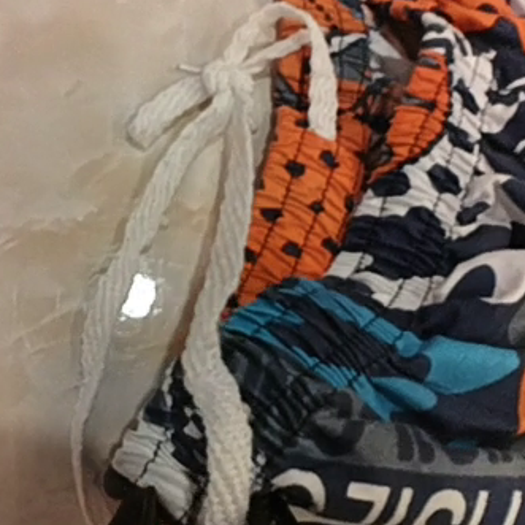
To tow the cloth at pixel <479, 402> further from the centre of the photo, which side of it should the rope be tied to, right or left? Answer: right
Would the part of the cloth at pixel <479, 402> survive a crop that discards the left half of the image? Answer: yes
